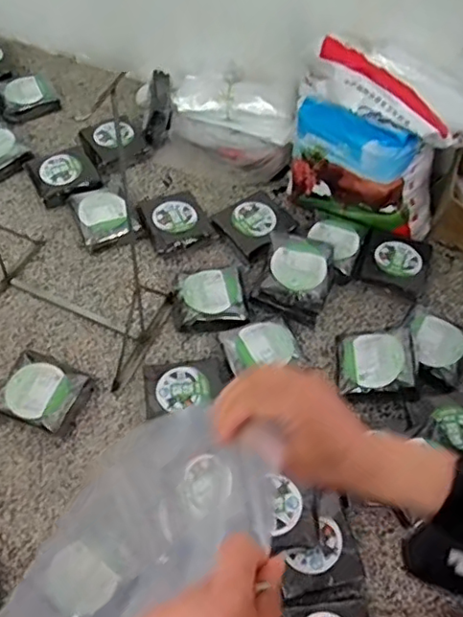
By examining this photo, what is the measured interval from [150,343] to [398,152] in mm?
863

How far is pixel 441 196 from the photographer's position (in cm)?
185.8

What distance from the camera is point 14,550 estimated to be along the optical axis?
132.8 cm

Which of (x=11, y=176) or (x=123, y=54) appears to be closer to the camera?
(x=11, y=176)

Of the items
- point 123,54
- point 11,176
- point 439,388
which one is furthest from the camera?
point 123,54

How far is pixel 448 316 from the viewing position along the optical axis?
5.611 feet

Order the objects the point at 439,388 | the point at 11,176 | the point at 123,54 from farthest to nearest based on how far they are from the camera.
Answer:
the point at 123,54
the point at 11,176
the point at 439,388

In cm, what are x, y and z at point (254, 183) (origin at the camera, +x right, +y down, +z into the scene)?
(7.4, -40.7, 191.5)

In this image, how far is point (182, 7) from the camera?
198.3 centimetres

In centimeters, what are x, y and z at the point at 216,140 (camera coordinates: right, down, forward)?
(-5.0, -54.7, 191.0)

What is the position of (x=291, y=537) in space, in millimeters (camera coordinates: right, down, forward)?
(126, 479, 1250)

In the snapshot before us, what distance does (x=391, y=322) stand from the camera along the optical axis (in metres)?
1.69

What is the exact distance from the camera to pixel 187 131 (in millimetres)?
1922

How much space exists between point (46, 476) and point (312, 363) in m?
0.74

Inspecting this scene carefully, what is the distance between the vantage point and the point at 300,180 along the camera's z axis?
1.84 metres

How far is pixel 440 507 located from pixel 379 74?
4.584 ft

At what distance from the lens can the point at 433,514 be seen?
0.42 meters

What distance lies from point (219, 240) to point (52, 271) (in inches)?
20.00

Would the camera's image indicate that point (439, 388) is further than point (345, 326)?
No

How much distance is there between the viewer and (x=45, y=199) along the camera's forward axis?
1832mm

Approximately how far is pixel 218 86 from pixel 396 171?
2.113 ft

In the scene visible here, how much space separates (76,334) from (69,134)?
0.80 metres

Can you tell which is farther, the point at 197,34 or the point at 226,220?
the point at 197,34
